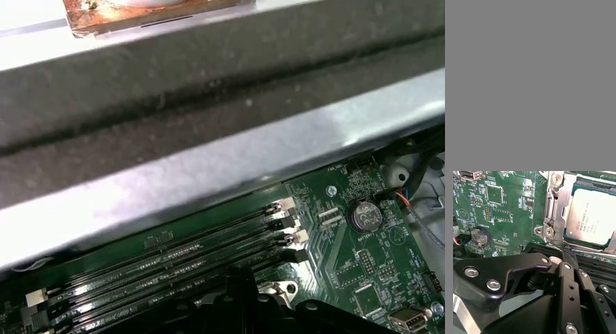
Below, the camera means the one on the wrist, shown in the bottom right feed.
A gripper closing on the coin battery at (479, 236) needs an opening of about 2.2 centimeters.
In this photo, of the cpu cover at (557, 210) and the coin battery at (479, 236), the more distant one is the coin battery.
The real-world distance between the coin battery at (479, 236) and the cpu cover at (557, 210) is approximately 9.6 centimeters.
